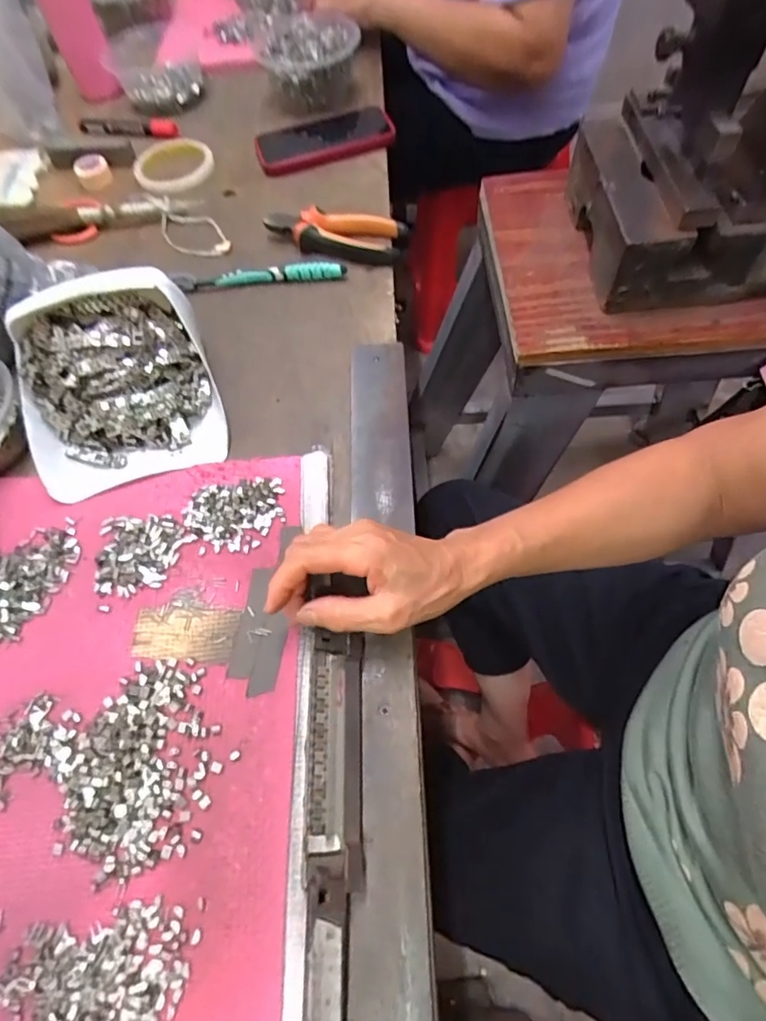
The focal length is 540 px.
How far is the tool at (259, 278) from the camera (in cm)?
55.9
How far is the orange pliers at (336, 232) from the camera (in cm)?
57.2
